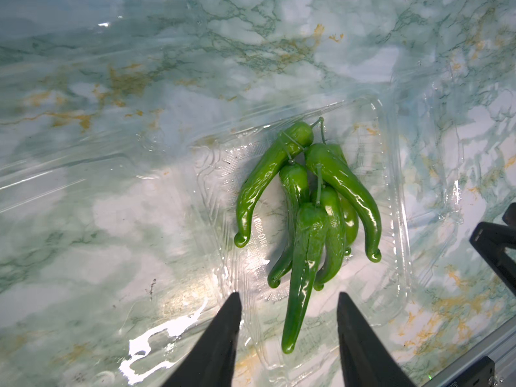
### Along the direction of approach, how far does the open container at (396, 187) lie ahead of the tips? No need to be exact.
14 cm

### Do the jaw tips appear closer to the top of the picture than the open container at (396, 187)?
no

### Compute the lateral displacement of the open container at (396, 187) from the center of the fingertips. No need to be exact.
right by 12 cm

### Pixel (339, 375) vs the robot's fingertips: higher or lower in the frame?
lower

